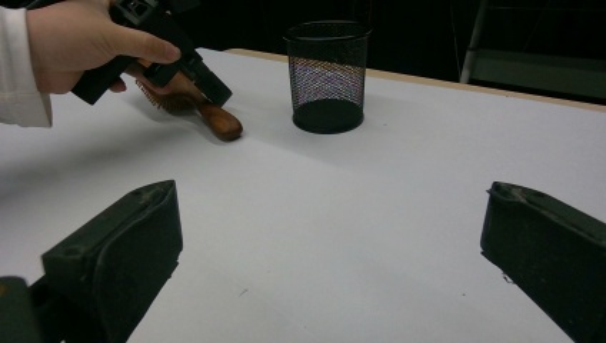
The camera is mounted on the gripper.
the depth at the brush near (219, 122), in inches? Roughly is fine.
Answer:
13 inches.
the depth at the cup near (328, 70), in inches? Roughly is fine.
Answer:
12 inches.
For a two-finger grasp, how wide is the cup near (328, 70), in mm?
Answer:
76 millimeters.
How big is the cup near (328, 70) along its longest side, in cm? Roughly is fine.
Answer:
12 centimeters.
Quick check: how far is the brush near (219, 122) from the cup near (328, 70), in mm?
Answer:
127 millimeters.
